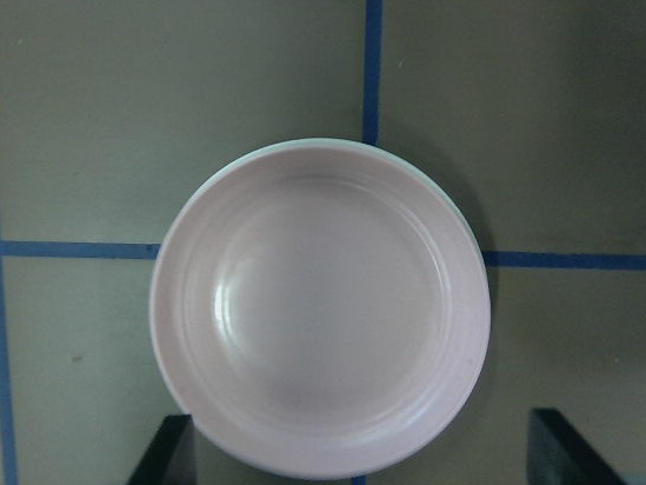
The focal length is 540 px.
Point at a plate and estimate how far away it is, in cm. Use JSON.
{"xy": [320, 300], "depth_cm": 36.9}
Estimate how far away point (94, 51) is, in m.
0.348
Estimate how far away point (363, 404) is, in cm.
37.3
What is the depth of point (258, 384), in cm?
36.9
